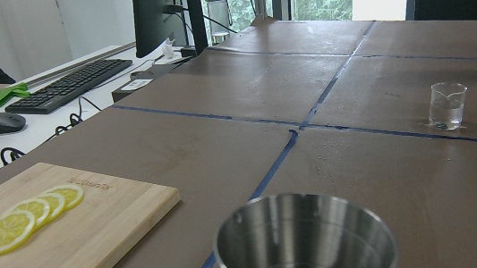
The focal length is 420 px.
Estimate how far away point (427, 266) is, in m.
0.39
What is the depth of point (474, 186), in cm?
49.0
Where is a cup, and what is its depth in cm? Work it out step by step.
Pixel: (448, 95)
Edge pixels: (444, 129), (449, 82)
Size in the image = √((449 − 444)² + (129 − 82)²) = 47 px
Actual size ≈ 7.2 cm
Depth = focal length × actual size ÷ size in the image = 420 × 7.2 ÷ 47 = 64.3 cm
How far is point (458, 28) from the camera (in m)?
1.15
